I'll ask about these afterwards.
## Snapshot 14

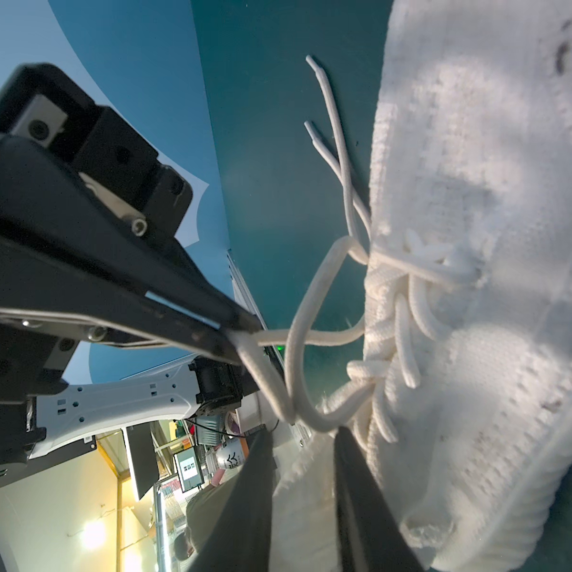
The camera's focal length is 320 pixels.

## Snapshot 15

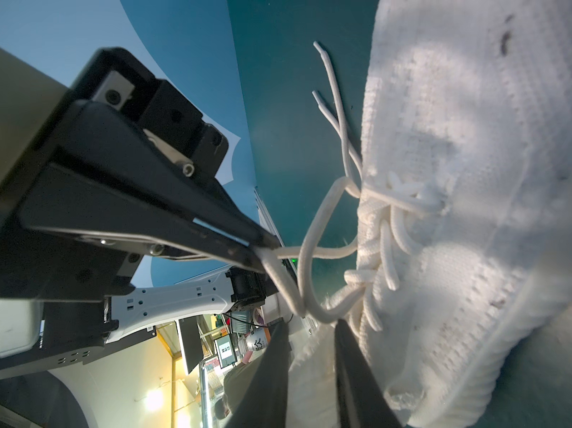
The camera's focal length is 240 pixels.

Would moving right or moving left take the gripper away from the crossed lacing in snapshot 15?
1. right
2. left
2
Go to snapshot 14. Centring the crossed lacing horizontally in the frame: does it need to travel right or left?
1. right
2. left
2
